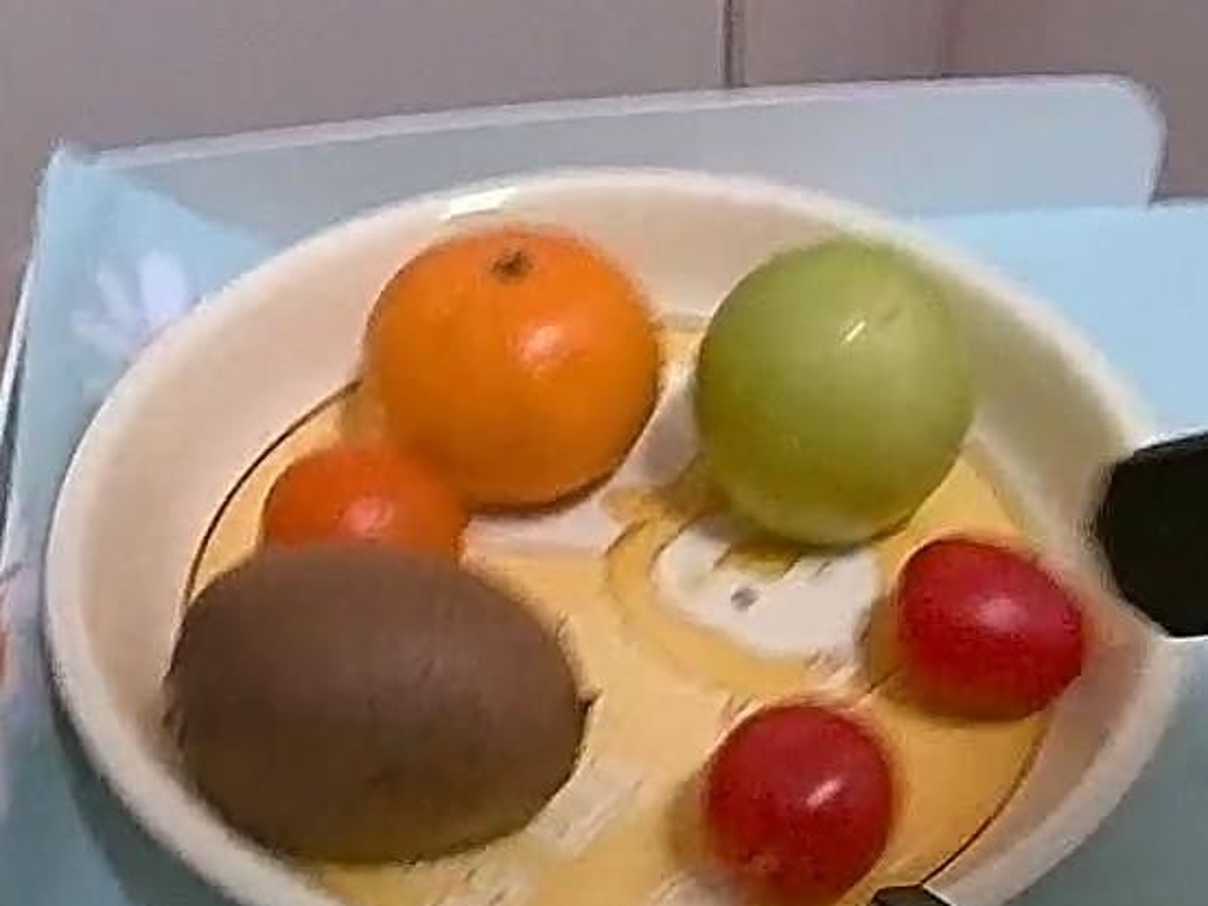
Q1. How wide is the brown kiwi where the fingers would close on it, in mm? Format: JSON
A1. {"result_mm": 64}

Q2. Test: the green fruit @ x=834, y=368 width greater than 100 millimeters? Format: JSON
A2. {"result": false}

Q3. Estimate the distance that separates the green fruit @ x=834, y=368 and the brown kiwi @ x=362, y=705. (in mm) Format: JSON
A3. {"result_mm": 101}

